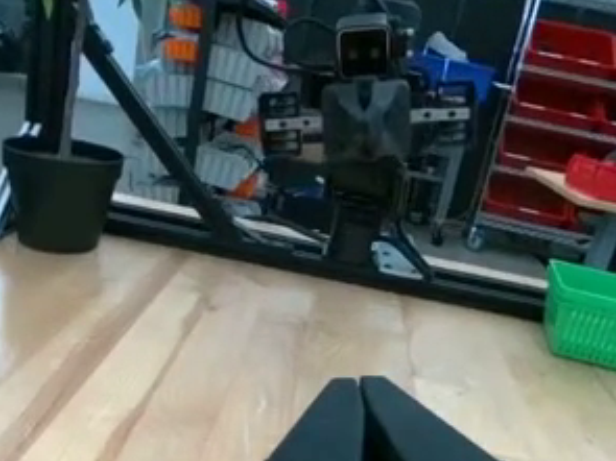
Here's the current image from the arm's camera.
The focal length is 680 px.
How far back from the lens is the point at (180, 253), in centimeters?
73.3 centimeters
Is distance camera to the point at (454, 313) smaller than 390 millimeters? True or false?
false
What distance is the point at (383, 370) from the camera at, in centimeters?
55.1 centimeters
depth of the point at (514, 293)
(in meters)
0.786 meters
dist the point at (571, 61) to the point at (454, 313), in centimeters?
338.9 centimeters
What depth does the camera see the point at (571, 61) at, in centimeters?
371.5 centimeters
